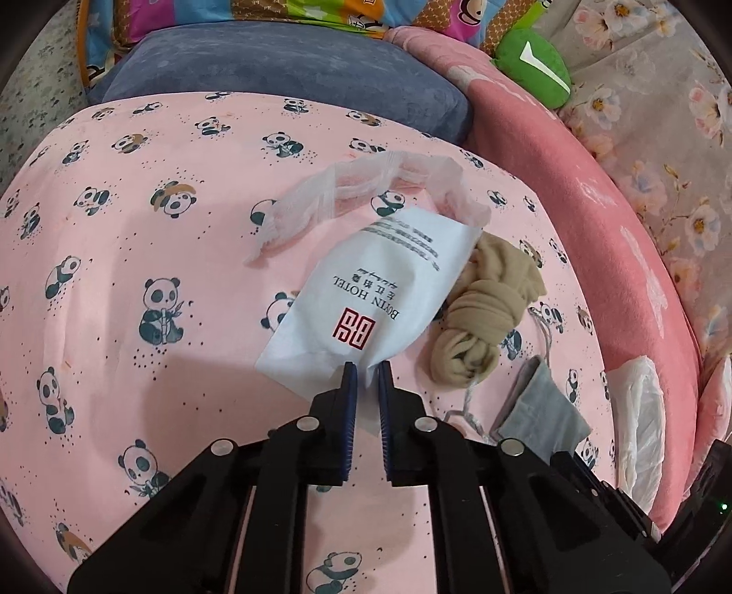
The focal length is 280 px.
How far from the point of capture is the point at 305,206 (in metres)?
0.138

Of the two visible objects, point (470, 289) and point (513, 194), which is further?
point (513, 194)

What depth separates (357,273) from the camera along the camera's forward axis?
0.124 meters

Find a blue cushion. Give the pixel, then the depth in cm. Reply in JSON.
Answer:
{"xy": [284, 68], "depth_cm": 29.8}

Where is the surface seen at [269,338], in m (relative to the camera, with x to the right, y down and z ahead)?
(-0.046, 0.020, 0.126)

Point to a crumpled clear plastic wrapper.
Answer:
(366, 187)

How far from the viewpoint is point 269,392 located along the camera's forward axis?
0.116 meters

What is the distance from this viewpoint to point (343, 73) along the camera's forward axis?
13.89 inches

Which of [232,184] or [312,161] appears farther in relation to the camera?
[312,161]

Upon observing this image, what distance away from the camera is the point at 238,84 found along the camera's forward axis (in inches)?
10.81

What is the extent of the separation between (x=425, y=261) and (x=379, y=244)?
0.071 ft

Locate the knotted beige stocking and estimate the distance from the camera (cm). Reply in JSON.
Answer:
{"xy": [489, 311], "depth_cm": 13.3}

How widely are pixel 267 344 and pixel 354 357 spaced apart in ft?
0.136

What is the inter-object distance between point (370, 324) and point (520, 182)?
1.143ft

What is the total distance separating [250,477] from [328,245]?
12.8 cm

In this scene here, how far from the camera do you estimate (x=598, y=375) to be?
0.694 feet

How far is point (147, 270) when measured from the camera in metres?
0.116

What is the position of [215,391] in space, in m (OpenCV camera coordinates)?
(-0.067, 0.042, 0.107)

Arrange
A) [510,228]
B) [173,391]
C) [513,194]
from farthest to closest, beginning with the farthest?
1. [513,194]
2. [510,228]
3. [173,391]

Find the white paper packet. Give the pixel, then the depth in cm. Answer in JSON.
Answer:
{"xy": [366, 283], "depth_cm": 12.2}

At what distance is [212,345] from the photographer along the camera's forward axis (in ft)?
0.376
